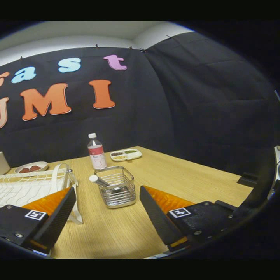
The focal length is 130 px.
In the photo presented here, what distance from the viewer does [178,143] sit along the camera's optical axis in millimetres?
1057

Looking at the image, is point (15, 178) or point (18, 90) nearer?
point (15, 178)

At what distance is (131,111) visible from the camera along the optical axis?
0.891 metres

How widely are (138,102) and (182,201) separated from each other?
0.885m

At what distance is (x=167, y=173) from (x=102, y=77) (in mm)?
803

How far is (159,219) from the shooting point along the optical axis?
0.091 metres

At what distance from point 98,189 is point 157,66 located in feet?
3.646

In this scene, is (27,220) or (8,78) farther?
(8,78)

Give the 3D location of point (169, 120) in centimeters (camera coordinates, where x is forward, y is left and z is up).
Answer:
(103.9, -25.8, 18.1)

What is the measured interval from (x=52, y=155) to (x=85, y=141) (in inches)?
10.04

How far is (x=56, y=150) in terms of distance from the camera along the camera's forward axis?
0.690 m

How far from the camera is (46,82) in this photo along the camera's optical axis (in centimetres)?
59.9

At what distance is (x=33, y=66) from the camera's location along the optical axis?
20.57 inches

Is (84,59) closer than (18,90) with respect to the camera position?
No

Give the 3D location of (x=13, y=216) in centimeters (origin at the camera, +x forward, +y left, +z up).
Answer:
(3.8, 8.3, -6.5)

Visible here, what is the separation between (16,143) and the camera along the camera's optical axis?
0.546 metres

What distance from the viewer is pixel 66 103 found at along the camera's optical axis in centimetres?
68.3

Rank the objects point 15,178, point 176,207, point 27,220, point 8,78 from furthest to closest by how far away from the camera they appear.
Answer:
1. point 8,78
2. point 15,178
3. point 176,207
4. point 27,220

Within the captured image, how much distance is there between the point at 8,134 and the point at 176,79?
1319 millimetres

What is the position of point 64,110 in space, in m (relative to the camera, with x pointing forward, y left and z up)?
(0.682, 0.467, 0.230)

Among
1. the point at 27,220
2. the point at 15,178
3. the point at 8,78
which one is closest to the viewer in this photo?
the point at 27,220

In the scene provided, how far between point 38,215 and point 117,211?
22.7 centimetres

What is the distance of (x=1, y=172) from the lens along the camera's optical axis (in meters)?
0.354
